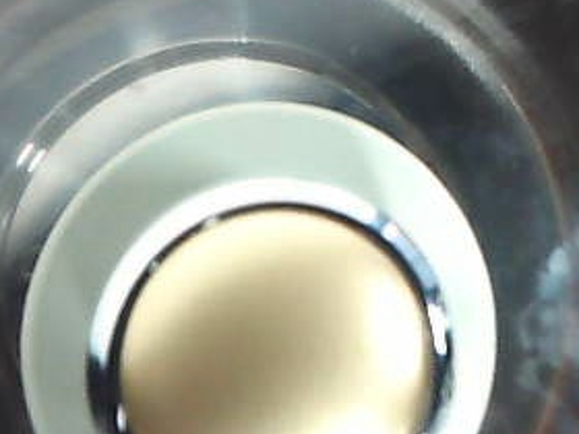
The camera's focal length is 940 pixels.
[request] Estimate the real-world distance between the surface at [154, 153] and the surface at [135, 71].
(A) 9.9 inches
(B) 5.2 inches
[reply] (B)
[request] What's the distance from my viewpoint to the surface at [284, 370]?
(A) 4.7 inches
(B) 10.1 inches
(C) 2.2 inches
(D) 21.8 inches
[reply] (A)
[request] Checking: how far is the surface at [333, 170] from my camera right now?
(A) 20.4 inches
(B) 10.6 inches
(C) 5.5 inches
[reply] (C)
[request] What's the camera's distance to the surface at [154, 153]?
(A) 2.5 inches
(B) 5.5 inches
(C) 11.9 inches
[reply] (B)
[request] Under 3 inches from the camera, the surface at [61, 333]?
(A) No
(B) Yes
[reply] (A)
[request] depth of the surface at [447, 75]
(A) 10.5 inches
(B) 6.3 inches
[reply] (A)
[request] How far away does the surface at [118, 108] sit from the point where this was shot?
(A) 6.4 inches
(B) 10.5 inches
[reply] (B)
